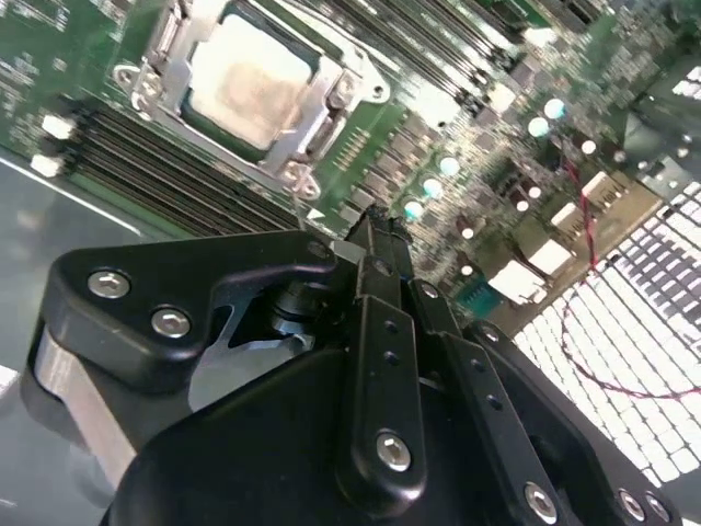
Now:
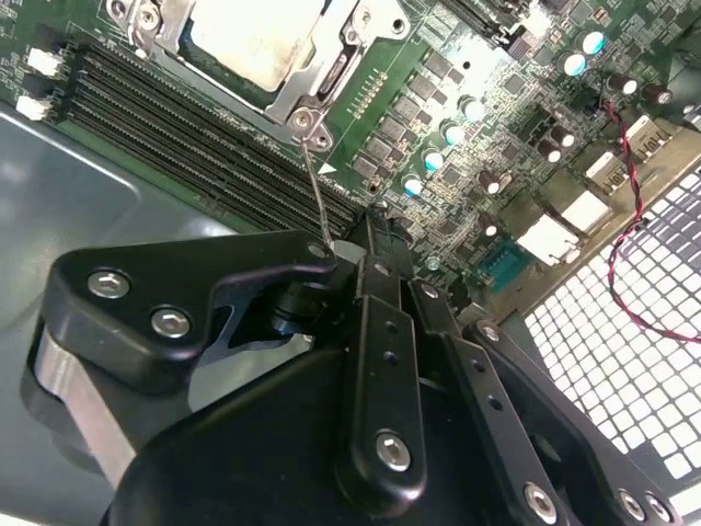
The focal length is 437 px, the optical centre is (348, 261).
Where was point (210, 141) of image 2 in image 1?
[208, 191]
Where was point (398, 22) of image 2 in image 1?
[378, 88]
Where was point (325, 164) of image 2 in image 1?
[314, 210]
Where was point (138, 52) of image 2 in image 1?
[142, 114]
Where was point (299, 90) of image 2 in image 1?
[289, 148]
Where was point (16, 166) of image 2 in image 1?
[30, 214]
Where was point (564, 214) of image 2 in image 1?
[531, 258]
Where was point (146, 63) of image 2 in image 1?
[149, 123]
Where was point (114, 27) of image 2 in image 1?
[120, 92]
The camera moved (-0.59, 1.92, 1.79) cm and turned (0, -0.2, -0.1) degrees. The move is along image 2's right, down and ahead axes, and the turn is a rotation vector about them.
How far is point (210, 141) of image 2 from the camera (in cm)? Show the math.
Same point in image 1: (208, 191)
Lens distortion: small
With the camera's turn undone = (208, 191) rotated by (0, 0.2, 0.1) degrees = (210, 191)
Shift in y = 191 - 141 = 50 px
Pixels from centre = 191 - 261 = -70 px
Depth = (focal length · move down - pixels from centre · move ahead) / shift = (437 · 1.92 - (-70) · 1.79) / 50 = (839.04 - (-125.3)) / 50 = 964.34 / 50 = 19.3 cm
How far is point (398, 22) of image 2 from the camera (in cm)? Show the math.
Same point in image 1: (378, 88)
Lens distortion: small
With the camera's turn undone = (378, 88) rotated by (0, 0.2, 0.1) degrees = (380, 88)
Shift in y = 88 - 22 = 66 px
Pixels from centre = 88 - 261 = -173 px
Depth = (focal length · move down - pixels from centre · move ahead) / shift = (437 · 1.92 - (-173) · 1.79) / 66 = (839.04 - (-309.67)) / 66 = 1148.71 / 66 = 17.4 cm
